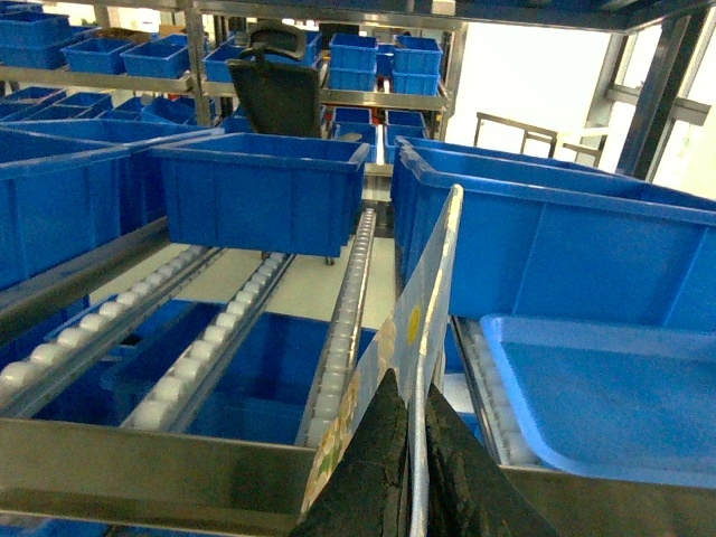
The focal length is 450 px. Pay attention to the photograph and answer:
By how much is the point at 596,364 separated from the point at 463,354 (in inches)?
5.66

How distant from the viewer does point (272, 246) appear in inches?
30.29

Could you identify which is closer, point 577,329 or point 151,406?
point 151,406

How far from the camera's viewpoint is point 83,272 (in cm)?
59.7

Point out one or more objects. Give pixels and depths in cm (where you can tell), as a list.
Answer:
- bag (420, 291)
- blue tray (604, 392): 43.4 cm

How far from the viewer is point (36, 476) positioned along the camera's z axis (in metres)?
0.330

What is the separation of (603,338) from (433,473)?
0.504m

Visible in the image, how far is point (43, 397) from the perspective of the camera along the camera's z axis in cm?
40.3

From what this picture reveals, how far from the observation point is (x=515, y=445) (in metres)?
0.348

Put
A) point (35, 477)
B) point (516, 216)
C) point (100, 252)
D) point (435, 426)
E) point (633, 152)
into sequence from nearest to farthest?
point (435, 426), point (35, 477), point (516, 216), point (100, 252), point (633, 152)

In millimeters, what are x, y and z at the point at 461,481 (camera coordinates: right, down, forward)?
(14, 31, 68)

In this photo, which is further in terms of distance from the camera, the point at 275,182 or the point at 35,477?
the point at 275,182

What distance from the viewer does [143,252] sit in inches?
28.60

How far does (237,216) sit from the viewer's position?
0.749 m

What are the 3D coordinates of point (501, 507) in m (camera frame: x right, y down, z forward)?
(0.019, 0.033, 0.064)

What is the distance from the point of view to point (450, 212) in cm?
12.1

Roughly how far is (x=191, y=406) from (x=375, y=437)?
1.261ft

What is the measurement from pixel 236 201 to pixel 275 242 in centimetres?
9.2
